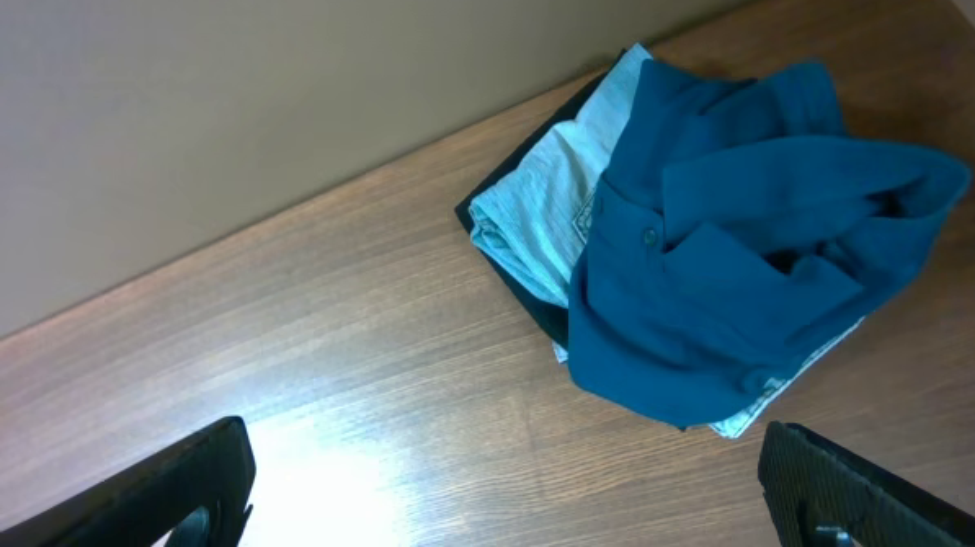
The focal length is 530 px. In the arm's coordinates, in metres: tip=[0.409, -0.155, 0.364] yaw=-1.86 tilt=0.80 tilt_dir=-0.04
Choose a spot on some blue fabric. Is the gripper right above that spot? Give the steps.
Blue fabric: pixel (768, 219)
Going straight down, the gripper lands at: (633, 440)
Error right in the image: about 0.098 m
Error up in the image: about 0.128 m
Image right, in the arm's axes = (cos(yaw), sin(yaw)) = (cos(-1.86), sin(-1.86)) = (-0.285, -0.958)
Image up, in the arm's axes = (-sin(yaw), cos(yaw)) = (0.958, -0.285)
Move = error right * image right + error up * image up = 0.098 * (-0.285, -0.958) + 0.128 * (0.958, -0.285) = (0.095, -0.130) m
Goal = tip + move = (0.409, -0.155) + (0.095, -0.130) = (0.504, -0.285) m
Length of the move = sqrt(0.095^2 + (-0.130)^2) = 0.161 m
Lined up (within 0.02 m)? 0.161 >= 0.02, so no
